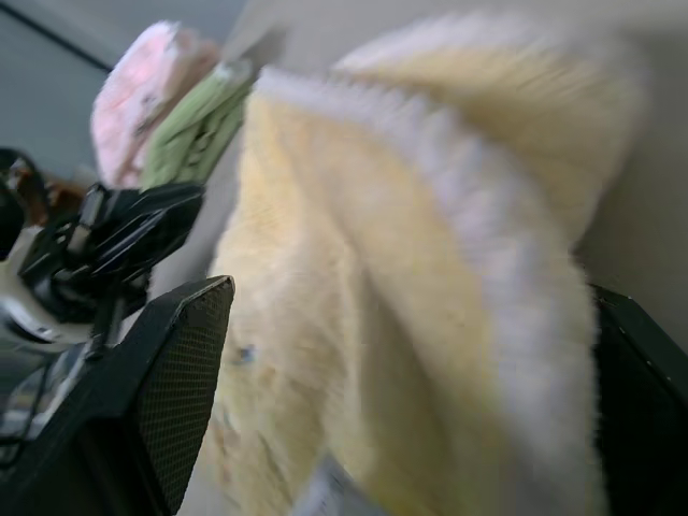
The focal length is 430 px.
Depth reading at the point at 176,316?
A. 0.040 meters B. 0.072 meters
B.
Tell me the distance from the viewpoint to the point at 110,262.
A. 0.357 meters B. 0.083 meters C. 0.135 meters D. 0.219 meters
D.
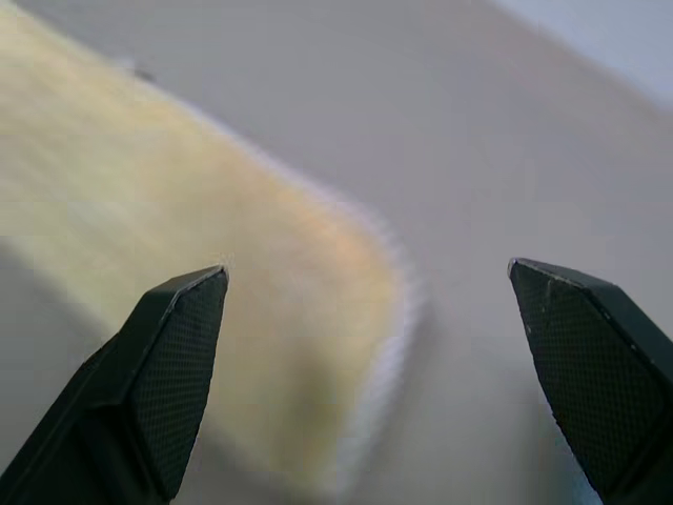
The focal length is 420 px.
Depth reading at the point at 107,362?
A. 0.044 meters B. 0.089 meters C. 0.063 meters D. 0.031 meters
C.
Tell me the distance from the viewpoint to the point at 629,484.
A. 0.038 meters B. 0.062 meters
B.
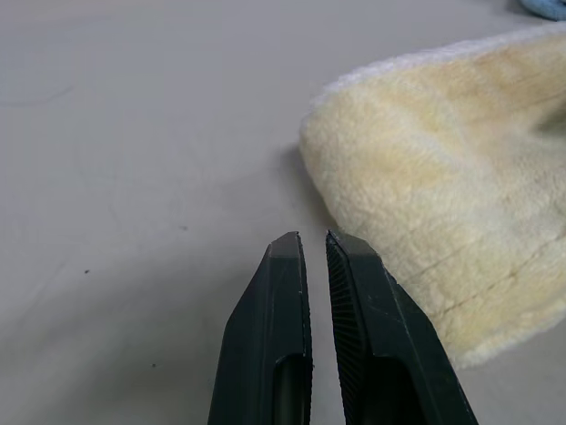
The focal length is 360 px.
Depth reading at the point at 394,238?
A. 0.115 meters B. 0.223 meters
A.
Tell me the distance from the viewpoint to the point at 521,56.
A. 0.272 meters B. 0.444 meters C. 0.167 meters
C.
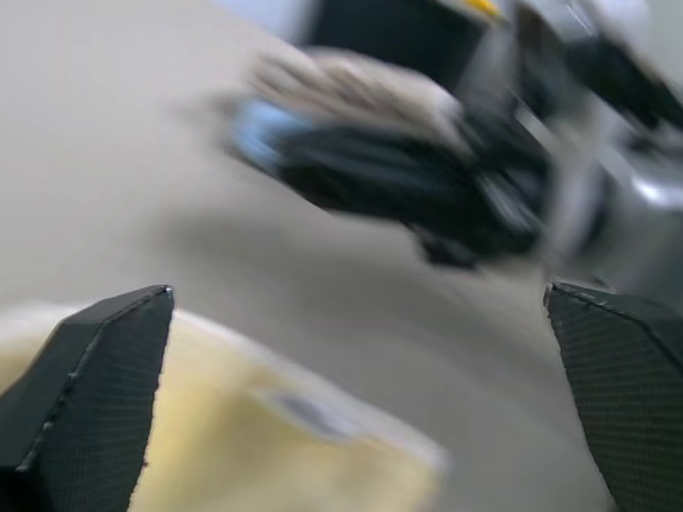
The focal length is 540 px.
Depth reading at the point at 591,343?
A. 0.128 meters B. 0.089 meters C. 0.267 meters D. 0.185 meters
B.
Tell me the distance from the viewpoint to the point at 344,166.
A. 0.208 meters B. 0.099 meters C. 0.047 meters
A.
